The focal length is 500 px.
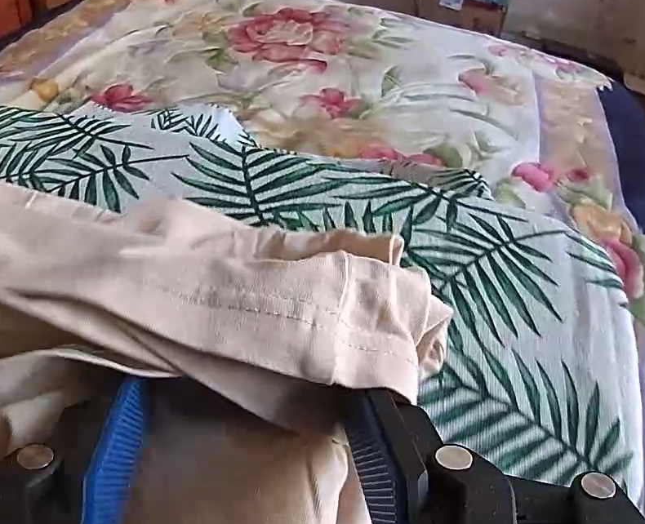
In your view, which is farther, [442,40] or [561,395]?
[442,40]

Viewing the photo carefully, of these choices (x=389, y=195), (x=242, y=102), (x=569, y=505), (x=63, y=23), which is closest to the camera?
(x=569, y=505)

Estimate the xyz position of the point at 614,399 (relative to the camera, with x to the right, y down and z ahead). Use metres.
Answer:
(0.139, 0.065, 0.204)

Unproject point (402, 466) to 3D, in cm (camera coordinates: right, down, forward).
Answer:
(1.5, 3.5, 8.3)

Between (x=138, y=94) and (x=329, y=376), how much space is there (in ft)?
2.797

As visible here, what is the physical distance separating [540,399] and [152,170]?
0.774 feet

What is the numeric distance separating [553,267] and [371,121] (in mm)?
602

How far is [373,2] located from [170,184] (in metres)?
1.705

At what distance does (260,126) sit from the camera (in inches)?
30.32

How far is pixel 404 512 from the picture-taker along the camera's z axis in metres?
0.075

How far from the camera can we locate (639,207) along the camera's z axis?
73.2cm

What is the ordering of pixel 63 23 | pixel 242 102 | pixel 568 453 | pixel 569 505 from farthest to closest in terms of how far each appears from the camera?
pixel 63 23 > pixel 242 102 > pixel 568 453 > pixel 569 505

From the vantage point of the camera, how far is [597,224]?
689 millimetres

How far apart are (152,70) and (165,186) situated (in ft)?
2.435

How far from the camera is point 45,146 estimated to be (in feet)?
0.947

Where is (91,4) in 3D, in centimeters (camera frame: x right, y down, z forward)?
(-55.8, -64.4, 104.8)

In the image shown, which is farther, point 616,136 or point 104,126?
point 616,136

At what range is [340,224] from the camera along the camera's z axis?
259 mm

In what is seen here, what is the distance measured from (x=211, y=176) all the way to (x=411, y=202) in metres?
0.113

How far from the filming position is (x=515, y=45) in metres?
1.107

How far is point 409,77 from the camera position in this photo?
929mm

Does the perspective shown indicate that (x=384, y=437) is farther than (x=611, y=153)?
No

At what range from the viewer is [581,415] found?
0.197m
